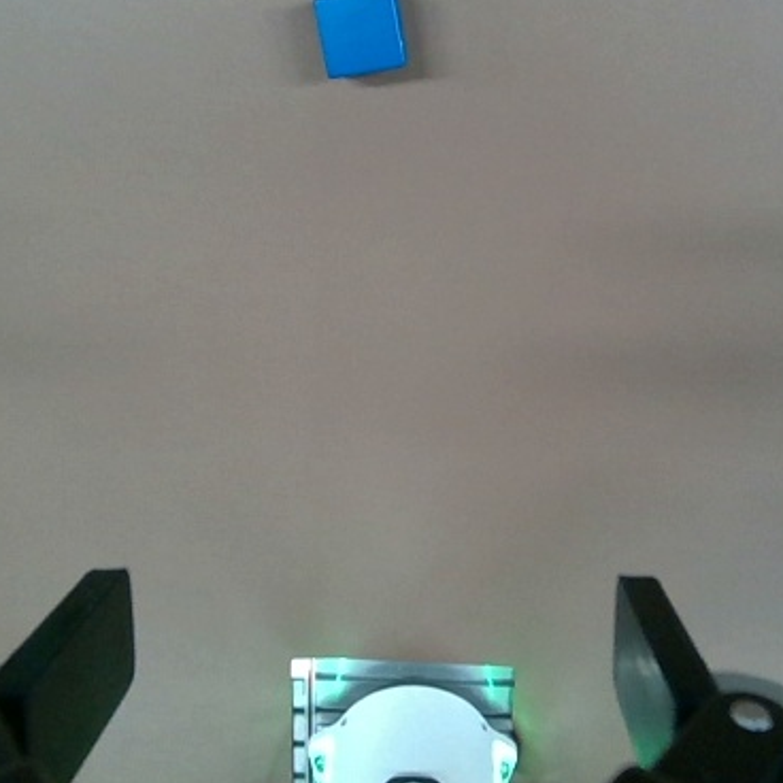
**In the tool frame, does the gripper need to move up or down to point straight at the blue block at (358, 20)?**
It's up.

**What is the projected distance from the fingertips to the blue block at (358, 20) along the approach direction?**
14.3 inches along the approach axis.

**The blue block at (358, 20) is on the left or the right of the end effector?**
Left.

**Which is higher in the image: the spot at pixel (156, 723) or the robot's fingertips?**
In the image, the robot's fingertips appear higher than the spot at pixel (156, 723).

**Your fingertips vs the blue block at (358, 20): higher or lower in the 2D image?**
In the 2D image, the fingertips appear lower than the blue block at (358, 20).

